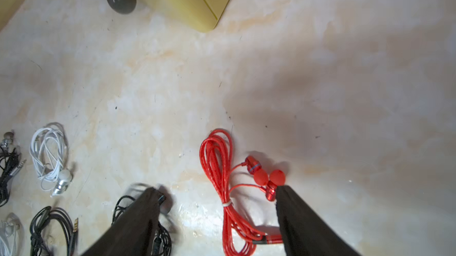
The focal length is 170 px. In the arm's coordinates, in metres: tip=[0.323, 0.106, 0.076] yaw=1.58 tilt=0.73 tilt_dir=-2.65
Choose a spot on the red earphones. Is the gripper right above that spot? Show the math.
Red earphones: at (215, 164)
Going straight down, the gripper lands at: (244, 174)
Error right in the image ≈ -0.025 m
Error up in the image ≈ 0.008 m
Image right, in the arm's axes = (cos(yaw), sin(yaw)) = (cos(1.58), sin(1.58)) = (-0.009, 1.000)
Image up, in the arm's axes = (-sin(yaw), cos(yaw)) = (-1.000, -0.009)
Move = error right × image right + error up × image up = -0.025 × (-0.009, 1.000) + 0.008 × (-1.000, -0.009) = (-0.008, -0.025) m
Target = tip + move = (0.323, 0.106) + (-0.008, -0.025) = (0.315, 0.081) m
Distance to move = √((-0.008)² + (-0.025)²) = 0.026 m
Lined up (within 0.02 m)? 0.026 ≥ 0.02, so no
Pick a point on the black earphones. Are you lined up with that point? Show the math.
Black earphones: at (165, 242)
Going straight down, the gripper lands at: (244, 174)
Error right in the image ≈ -0.078 m
Error up in the image ≈ -0.065 m
Image right, in the arm's axes = (cos(yaw), sin(yaw)) = (cos(1.58), sin(1.58)) = (-0.009, 1.000)
Image up, in the arm's axes = (-sin(yaw), cos(yaw)) = (-1.000, -0.009)
Move = error right × image right + error up × image up = -0.078 × (-0.009, 1.000) + (-0.065) × (-1.000, -0.009) = (0.066, -0.077) m
Target = tip + move = (0.323, 0.106) + (0.066, -0.077) = (0.389, 0.029) m
Distance to move = √(0.066² + (-0.077)²) = 0.101 m
Lined up (within 0.02 m)? 0.101 ≥ 0.02, so no
